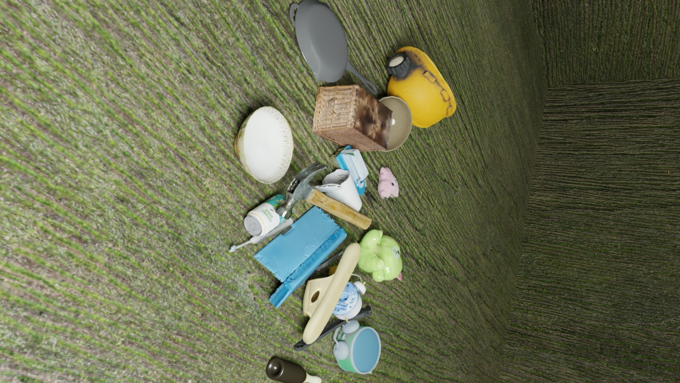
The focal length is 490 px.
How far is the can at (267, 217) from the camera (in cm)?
98.8
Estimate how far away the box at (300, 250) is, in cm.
109.2
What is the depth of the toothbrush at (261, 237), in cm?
99.8
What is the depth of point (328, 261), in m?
1.204
